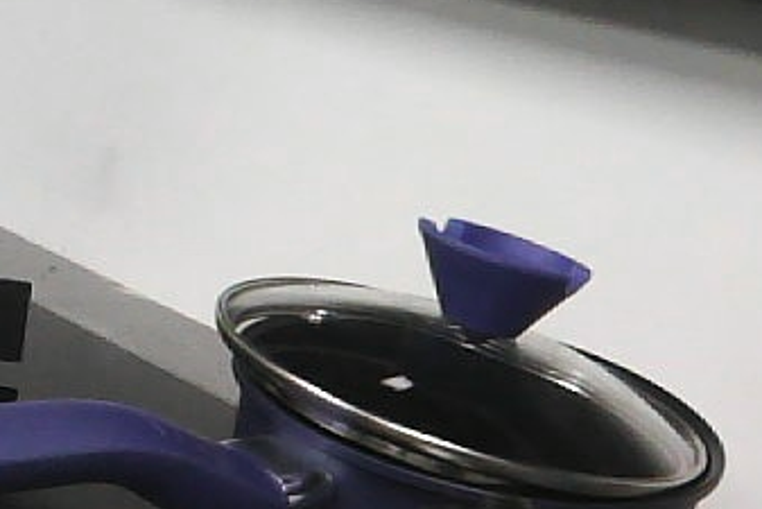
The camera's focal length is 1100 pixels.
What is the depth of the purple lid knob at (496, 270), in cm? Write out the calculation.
Actual span ≈ 3.9 cm
Endpoints: (475, 335), (509, 234)
Span in pixels = sqrt((509 - 475)^2 + (335 - 234)^2) = 107 px
Depth = focal length * actual span / span in pixels = 1100 * 3.9 / 107 = 40.1 cm
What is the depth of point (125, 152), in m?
0.893
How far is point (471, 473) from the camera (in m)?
0.316
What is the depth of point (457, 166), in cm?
71.6
